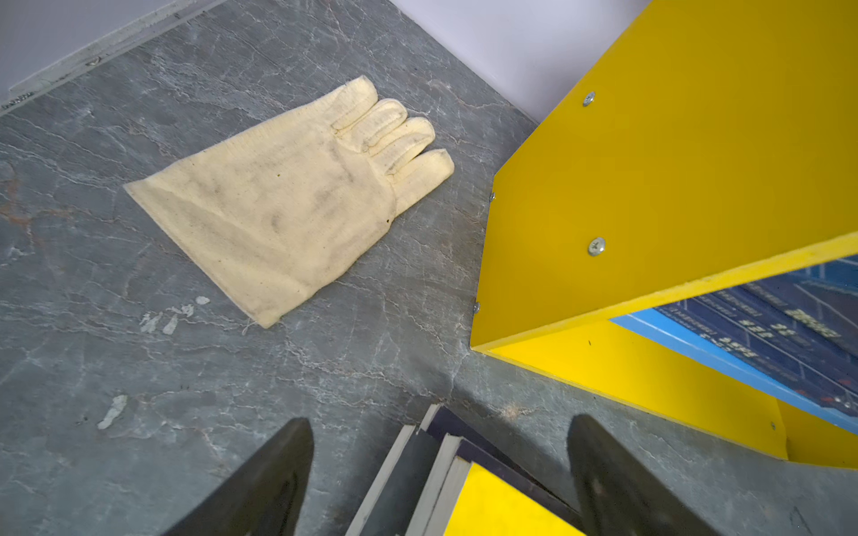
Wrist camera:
left or right of the gripper, the cream glove? Relative to the end effector, the cream glove falls on the left.
How far is the fingertip position from the yellow book? Straight-line range from the fingertips to the yellow book: 0.110 meters.
Report the distance the cream glove lies ahead of the fingertips along the gripper's heading. Measured along the approach axis, the fingertips are short of the cream glove by 0.176 meters.
Is it an upward or downward move in the gripper's image to point at the cream glove? Going by the hand-eye camera, the hand must shift toward the cream glove up.
